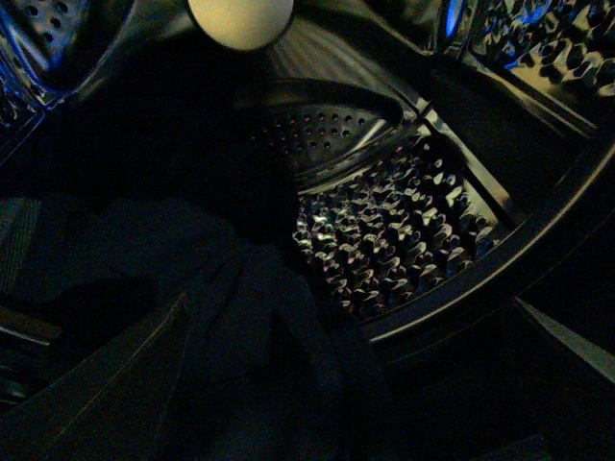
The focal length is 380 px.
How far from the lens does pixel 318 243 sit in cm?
48.4

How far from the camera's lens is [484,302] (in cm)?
20.4

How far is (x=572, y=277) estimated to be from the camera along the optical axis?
0.560ft

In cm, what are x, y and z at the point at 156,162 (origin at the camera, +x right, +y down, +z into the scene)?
(-12.6, -6.1, 31.8)

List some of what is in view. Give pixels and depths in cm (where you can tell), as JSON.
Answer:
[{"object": "perforated drum", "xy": [384, 250], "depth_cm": 42.4}, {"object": "clothes", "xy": [196, 317]}]

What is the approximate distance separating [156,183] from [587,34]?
33.8 centimetres

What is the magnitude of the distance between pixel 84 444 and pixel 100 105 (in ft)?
1.33

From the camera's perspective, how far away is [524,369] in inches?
3.55

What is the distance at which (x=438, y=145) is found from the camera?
0.45 meters

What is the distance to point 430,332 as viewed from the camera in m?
0.22

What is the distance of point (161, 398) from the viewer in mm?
87

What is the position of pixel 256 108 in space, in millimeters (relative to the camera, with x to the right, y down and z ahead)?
(-66, -165, 491)

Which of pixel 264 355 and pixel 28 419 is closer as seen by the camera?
pixel 28 419

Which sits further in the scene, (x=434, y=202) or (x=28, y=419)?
(x=434, y=202)

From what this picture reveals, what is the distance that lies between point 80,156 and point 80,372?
0.32 meters

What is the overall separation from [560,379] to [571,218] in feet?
0.38

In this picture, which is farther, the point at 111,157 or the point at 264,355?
the point at 111,157

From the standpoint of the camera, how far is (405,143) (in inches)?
19.92
